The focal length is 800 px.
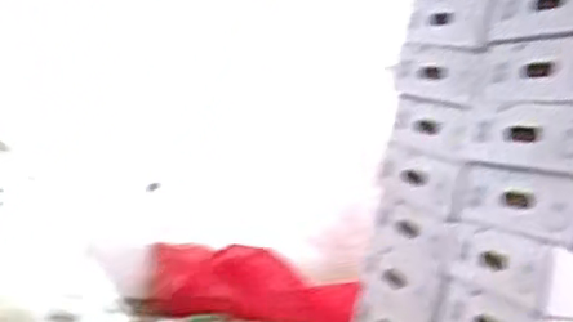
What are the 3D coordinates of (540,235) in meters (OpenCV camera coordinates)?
(0.311, 0.091, 0.964)

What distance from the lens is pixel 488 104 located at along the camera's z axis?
3.563ft

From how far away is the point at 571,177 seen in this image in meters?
0.922

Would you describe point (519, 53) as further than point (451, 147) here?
No

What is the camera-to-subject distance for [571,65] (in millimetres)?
932

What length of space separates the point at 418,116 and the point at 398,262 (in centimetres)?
22.9

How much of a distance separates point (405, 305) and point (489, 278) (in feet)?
0.770

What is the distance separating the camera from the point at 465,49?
1.136 metres

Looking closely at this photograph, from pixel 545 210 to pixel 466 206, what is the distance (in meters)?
0.162

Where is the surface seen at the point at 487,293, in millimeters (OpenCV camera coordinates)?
(265, 174, 1040)

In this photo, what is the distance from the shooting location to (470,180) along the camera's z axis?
1.098 metres

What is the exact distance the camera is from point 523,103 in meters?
1.008

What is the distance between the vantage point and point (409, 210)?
1.234 metres

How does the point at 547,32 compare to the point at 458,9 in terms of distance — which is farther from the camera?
the point at 458,9

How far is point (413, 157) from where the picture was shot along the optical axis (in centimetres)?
124.7

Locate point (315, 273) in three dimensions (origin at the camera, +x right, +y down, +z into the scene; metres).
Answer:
(0.083, 0.316, 2.237)

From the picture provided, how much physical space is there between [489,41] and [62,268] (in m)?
0.680

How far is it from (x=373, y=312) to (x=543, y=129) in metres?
0.450

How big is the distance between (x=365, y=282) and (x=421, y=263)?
121 mm

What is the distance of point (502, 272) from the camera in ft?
3.267

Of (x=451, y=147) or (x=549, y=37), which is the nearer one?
(x=549, y=37)
